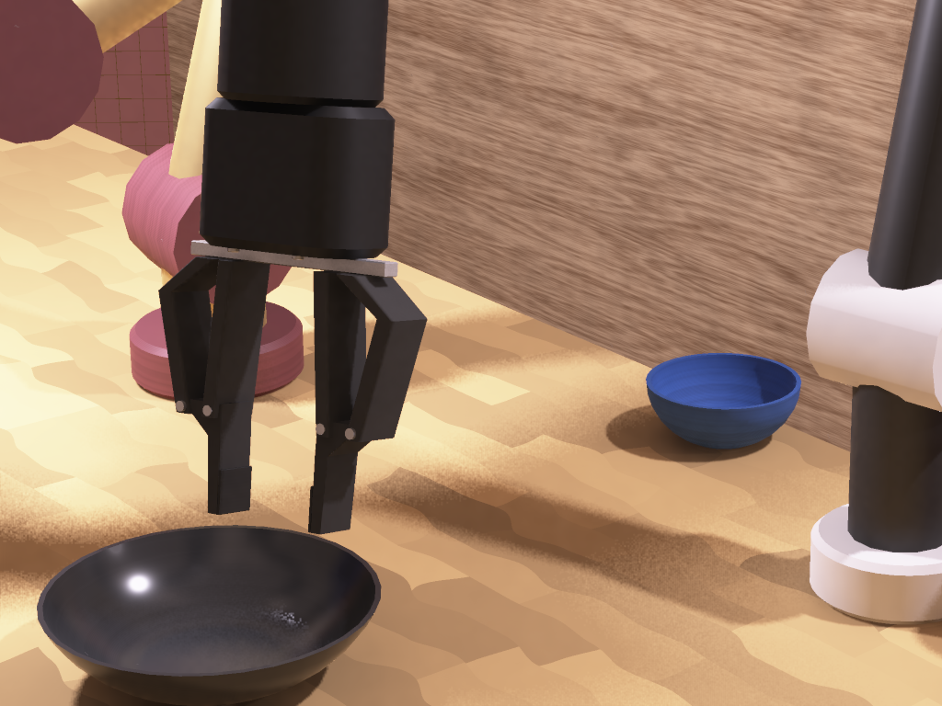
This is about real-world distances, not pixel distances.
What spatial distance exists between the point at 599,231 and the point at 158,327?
2.301 ft

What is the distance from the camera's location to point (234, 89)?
3.502 feet

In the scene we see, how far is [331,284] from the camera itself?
1.073 m

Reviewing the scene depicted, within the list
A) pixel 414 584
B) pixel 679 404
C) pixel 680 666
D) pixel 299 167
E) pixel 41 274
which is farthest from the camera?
pixel 41 274

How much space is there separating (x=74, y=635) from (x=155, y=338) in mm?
406

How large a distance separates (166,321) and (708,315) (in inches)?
49.09

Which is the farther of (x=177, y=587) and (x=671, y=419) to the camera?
(x=671, y=419)

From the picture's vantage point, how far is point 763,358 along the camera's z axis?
172.3 cm

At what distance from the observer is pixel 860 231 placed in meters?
2.149

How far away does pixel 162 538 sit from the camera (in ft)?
4.856

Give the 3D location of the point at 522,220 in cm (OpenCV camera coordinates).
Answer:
(4.8, -12.3, 251.0)

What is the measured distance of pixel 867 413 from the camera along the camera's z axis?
143.9 cm

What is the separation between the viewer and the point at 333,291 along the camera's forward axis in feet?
3.523

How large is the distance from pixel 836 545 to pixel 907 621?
0.056 meters

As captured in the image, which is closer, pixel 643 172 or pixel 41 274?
pixel 41 274

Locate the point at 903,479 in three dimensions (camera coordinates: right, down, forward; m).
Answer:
(0.231, 0.067, 1.440)

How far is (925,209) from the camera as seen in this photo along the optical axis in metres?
1.403

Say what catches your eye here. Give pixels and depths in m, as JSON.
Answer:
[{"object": "bowl", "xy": [723, 385], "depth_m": 1.733}]
